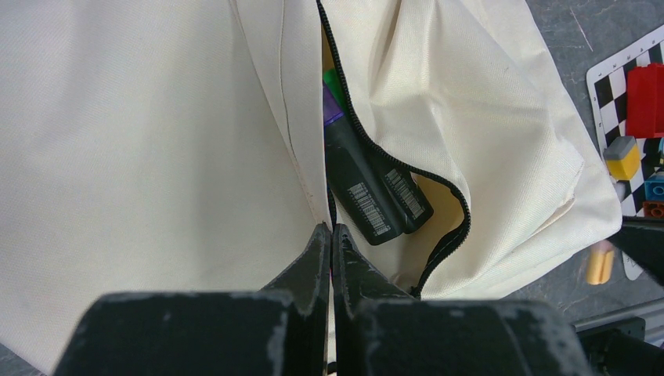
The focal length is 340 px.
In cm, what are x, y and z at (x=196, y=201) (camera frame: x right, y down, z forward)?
(-8.0, 0.7, 19.2)

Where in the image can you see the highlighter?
(600, 262)

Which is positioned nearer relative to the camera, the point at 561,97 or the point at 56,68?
the point at 56,68

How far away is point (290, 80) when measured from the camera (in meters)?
0.15

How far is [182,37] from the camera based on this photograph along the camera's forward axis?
0.18 m

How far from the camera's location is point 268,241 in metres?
0.21

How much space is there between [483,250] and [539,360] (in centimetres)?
17.1

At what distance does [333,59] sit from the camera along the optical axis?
17.2 centimetres

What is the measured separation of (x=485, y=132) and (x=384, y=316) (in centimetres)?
19.3

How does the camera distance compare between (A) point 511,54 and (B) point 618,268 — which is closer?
(A) point 511,54

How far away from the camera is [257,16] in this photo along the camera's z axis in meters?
0.17

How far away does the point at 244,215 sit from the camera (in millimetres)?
202

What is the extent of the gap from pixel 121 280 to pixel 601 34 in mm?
600

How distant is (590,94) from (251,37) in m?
0.47

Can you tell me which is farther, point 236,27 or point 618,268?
point 618,268

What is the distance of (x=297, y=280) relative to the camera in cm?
8.5

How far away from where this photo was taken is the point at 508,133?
0.19 metres

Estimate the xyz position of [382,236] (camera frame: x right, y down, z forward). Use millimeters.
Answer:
(25, 27, 192)
